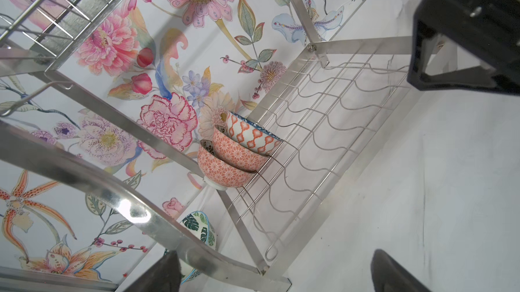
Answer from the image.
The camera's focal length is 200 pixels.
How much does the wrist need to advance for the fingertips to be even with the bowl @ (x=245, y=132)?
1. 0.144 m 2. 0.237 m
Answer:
2. 0.237 m
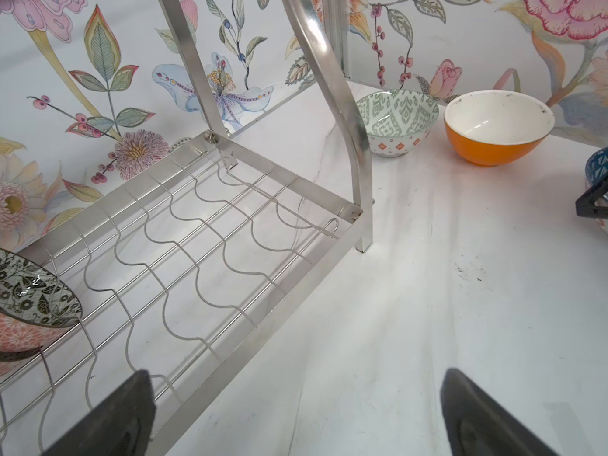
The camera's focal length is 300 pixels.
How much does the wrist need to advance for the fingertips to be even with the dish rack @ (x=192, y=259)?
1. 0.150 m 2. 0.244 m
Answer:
2. 0.244 m
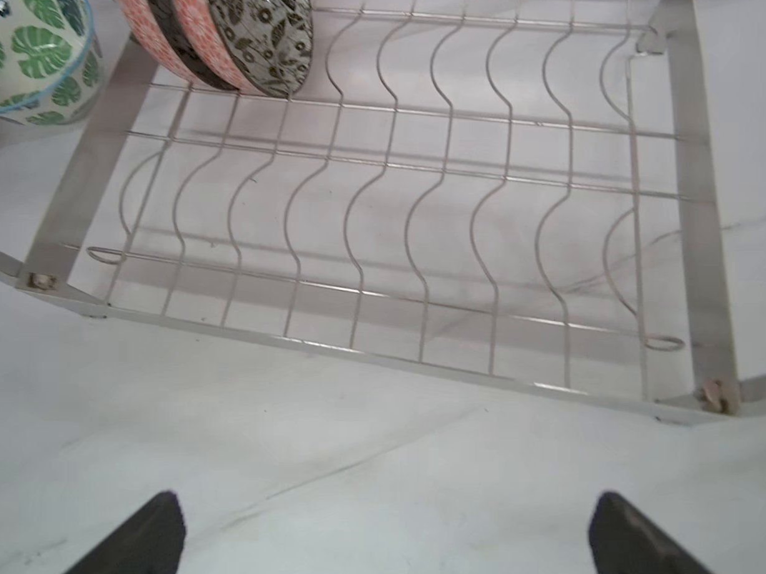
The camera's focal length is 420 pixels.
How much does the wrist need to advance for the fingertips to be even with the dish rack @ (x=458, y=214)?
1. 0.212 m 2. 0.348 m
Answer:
1. 0.212 m
